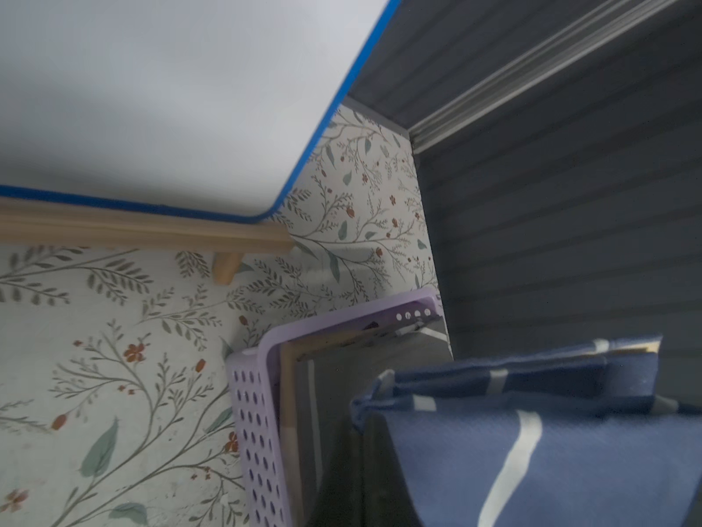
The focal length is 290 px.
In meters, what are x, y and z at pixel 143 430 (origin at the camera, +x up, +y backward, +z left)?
(-0.112, -0.214, 0.149)

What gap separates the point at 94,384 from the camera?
0.20m

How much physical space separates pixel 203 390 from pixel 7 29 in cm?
22.5

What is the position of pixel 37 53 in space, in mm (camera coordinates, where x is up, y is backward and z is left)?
(69, -105, 110)

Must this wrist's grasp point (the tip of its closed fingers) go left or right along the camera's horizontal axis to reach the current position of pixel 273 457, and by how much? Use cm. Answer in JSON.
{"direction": "left", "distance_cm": 5.4}

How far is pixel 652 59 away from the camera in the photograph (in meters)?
0.40

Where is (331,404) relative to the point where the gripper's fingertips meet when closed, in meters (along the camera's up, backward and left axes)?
(-0.053, -0.136, 0.017)

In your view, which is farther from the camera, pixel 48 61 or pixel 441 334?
pixel 441 334

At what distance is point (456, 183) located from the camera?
0.59m

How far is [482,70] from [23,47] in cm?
58.1

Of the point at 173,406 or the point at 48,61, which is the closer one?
the point at 48,61

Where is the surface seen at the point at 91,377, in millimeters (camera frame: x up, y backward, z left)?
(-72, -201, 174)

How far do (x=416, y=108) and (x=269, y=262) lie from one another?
441 mm

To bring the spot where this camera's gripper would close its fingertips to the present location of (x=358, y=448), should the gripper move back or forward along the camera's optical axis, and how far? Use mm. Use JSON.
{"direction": "back", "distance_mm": 17}

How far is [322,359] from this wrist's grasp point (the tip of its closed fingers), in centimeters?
14.3

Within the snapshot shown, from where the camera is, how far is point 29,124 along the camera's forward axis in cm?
12.0

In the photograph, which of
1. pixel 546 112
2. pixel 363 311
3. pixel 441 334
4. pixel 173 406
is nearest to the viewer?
pixel 173 406

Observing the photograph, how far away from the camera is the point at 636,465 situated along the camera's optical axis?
102 mm

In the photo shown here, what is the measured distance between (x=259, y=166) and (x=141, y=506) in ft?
0.75

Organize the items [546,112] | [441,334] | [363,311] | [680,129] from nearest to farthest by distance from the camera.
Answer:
[363,311], [441,334], [680,129], [546,112]

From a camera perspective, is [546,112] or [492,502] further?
[546,112]

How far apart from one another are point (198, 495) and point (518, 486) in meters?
0.24

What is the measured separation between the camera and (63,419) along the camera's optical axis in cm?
18.8

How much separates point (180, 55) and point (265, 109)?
0.135 feet

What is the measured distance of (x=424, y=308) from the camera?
0.38 meters

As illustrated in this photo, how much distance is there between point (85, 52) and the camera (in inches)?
4.31

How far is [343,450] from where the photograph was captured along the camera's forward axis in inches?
3.01
